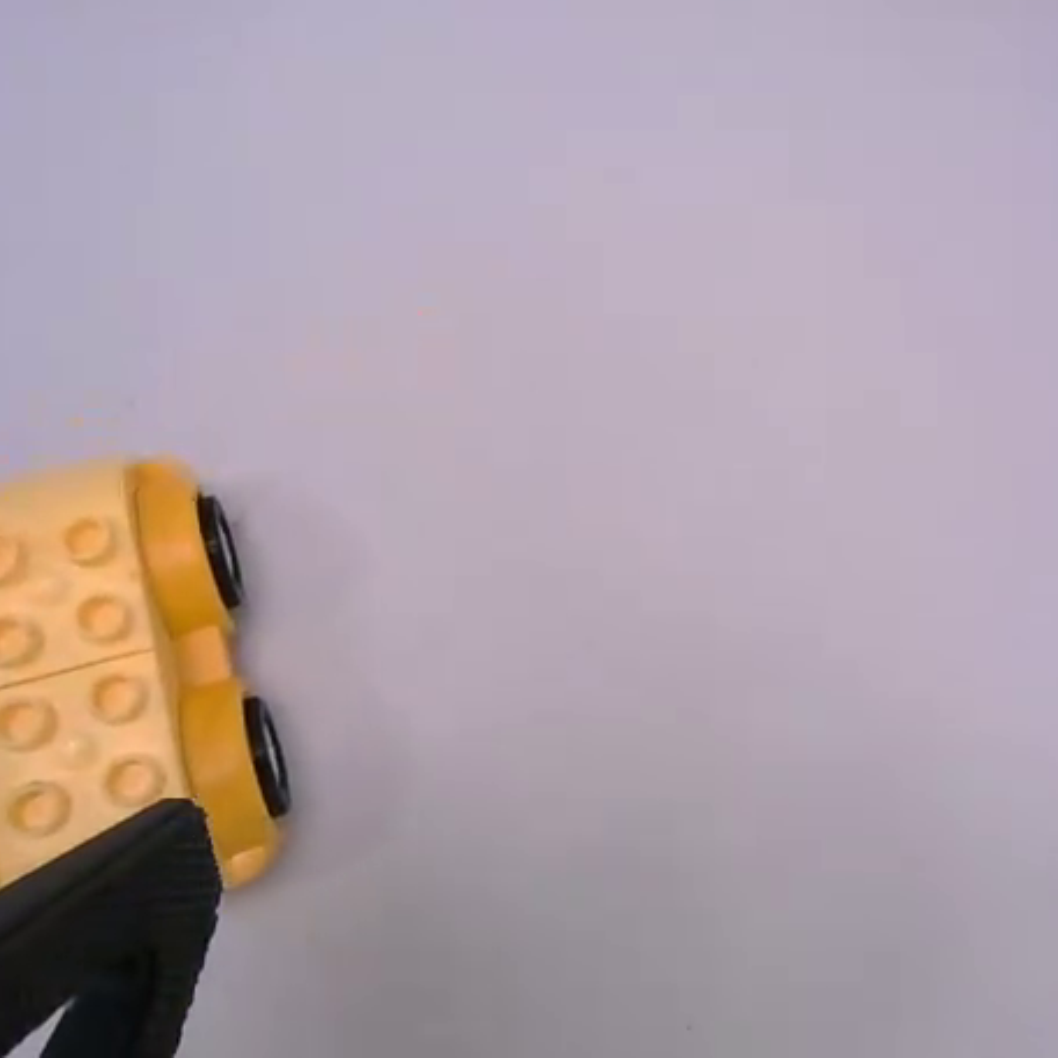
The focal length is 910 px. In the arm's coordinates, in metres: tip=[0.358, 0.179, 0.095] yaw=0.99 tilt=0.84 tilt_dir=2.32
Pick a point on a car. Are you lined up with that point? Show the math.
Car: pixel (70, 595)
Where the gripper would land if it went straight down: (512, 849)
Offset right in the image ~ -0.091 m
Offset up in the image ~ 0.046 m
Image right, in the arm's axes = (cos(yaw), sin(yaw)) = (cos(0.99), sin(0.99)) = (0.549, 0.836)
Image up, in the arm's axes = (-sin(yaw), cos(yaw)) = (-0.836, 0.549)
Move = offset right * image right + offset up * image up = -0.091 * (0.549, 0.836) + 0.046 * (-0.836, 0.549) = (-0.088, -0.051) m
New position = tip + move = (0.358, 0.179) + (-0.088, -0.051) = (0.270, 0.128) m
Distance to move = sqrt((-0.088)**2 + (-0.051)**2) = 0.102 m
Lined up (within 0.02 m)? 0.102 >= 0.02, so no
